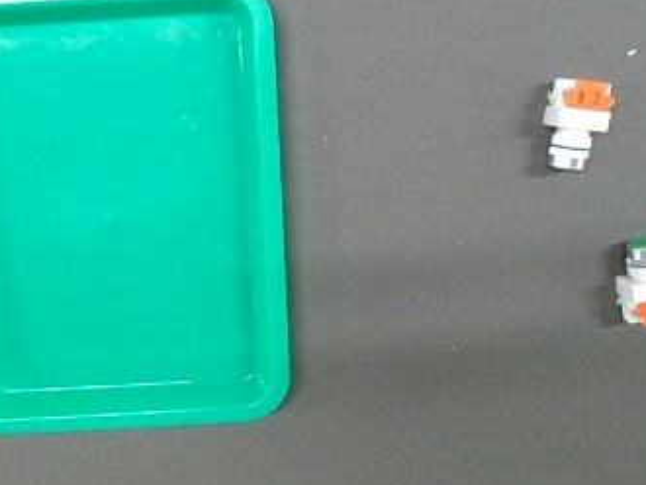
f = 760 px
What's the camera depth reading for the point at (359, 435)?

About 63 cm

How far does the camera sit from the point at (196, 251)?

About 58 cm

So how far away from us is the point at (470, 239) in this picture?

About 60 cm

Report the point-to-point distance between the point at (558, 32) and the point at (196, 251).

About 31 cm

Distance of the point at (216, 415) relative to the point at (314, 259)?

About 14 cm

the depth at the point at (128, 63)?

About 54 cm

